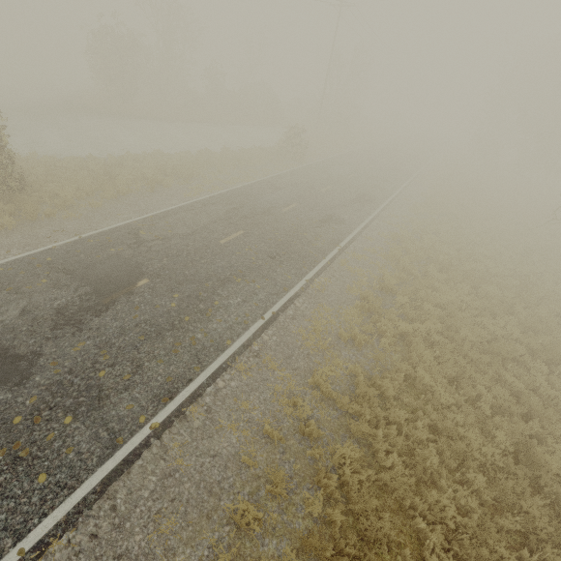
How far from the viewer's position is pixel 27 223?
11.1 m

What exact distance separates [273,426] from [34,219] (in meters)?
11.5

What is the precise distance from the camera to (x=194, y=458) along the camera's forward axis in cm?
588

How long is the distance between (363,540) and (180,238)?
1044 cm

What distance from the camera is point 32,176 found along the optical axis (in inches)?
542

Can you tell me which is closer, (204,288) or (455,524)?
(455,524)

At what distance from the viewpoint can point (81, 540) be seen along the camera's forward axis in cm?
457

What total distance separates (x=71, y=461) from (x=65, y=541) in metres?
1.14

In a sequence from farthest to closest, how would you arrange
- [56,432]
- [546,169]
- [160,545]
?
[546,169] > [56,432] > [160,545]

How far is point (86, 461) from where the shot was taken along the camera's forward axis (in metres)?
5.29

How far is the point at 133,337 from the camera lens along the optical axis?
25.0 ft

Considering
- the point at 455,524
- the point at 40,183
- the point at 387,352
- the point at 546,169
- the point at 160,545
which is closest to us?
the point at 160,545

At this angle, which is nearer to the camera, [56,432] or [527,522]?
[56,432]

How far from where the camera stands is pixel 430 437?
731cm

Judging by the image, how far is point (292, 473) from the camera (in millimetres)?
6071

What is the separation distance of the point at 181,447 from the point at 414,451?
5.10 metres

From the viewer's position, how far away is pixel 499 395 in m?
8.82

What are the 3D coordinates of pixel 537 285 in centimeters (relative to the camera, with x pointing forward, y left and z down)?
(1489, -1193, 26)

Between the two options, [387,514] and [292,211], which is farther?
[292,211]
